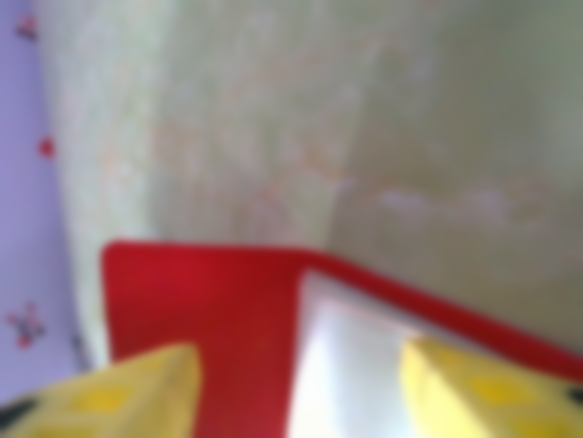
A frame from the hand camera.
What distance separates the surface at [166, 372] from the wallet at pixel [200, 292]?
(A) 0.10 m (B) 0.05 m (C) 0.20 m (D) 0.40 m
(B)
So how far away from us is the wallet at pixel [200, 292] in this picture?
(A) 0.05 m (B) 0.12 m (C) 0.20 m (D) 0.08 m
(B)
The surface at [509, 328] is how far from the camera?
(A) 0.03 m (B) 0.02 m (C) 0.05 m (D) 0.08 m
(D)
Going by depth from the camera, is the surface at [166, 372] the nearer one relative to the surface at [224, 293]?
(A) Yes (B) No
(A)
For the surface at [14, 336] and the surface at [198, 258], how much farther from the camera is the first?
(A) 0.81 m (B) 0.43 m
(B)
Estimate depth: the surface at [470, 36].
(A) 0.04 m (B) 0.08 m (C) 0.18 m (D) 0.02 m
(B)
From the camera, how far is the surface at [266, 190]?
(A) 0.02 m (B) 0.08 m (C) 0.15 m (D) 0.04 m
(C)
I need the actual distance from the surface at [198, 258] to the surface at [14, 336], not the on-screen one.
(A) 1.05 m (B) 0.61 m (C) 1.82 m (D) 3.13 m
(B)
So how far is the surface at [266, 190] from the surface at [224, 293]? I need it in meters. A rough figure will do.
0.04 m
